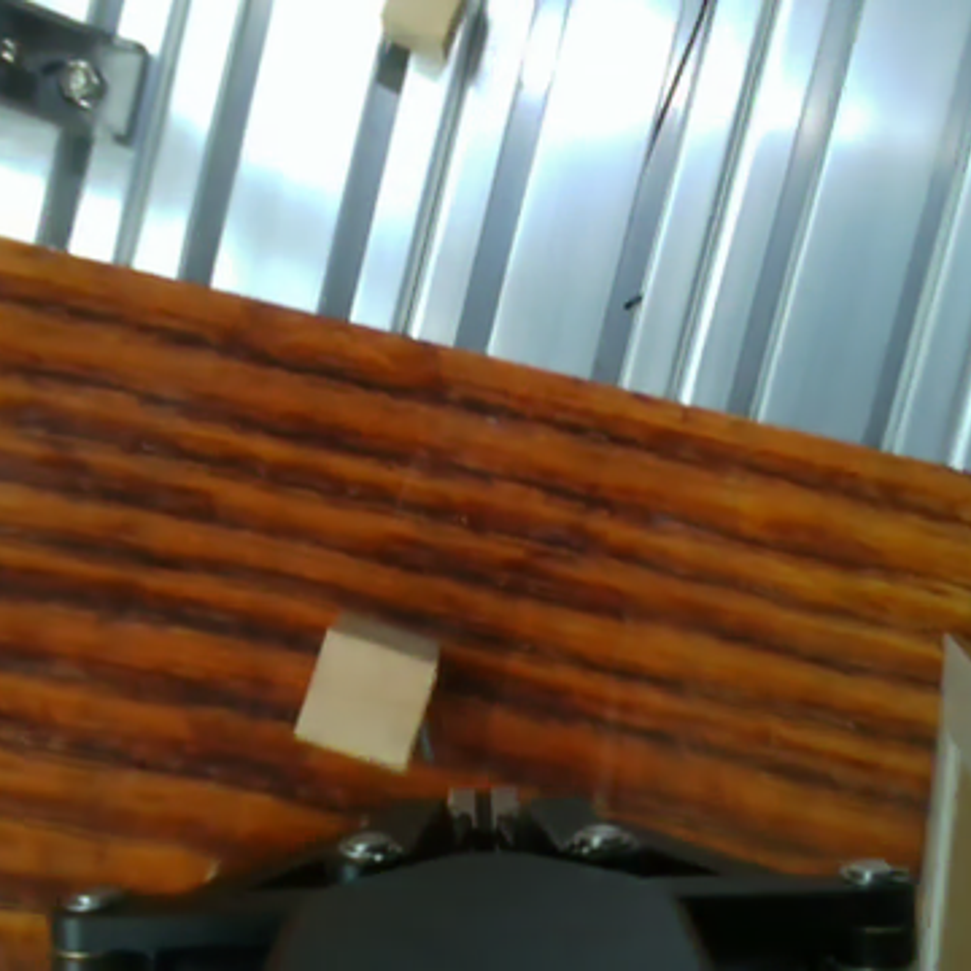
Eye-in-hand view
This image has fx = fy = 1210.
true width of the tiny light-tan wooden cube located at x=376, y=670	3.1 centimeters
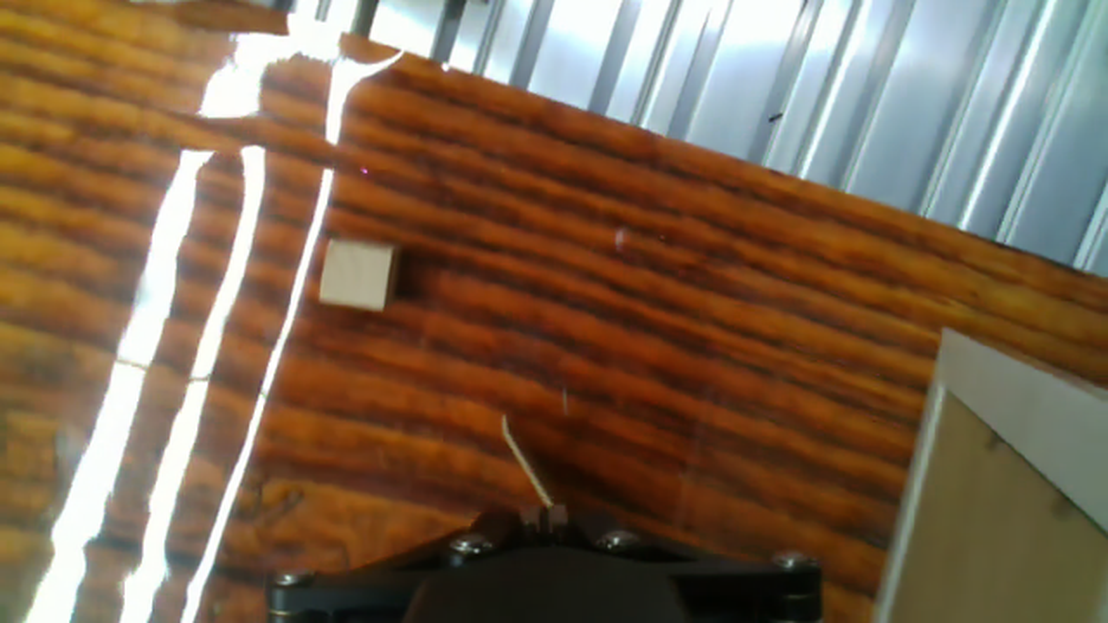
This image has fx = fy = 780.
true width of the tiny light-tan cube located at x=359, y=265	3.2 centimeters
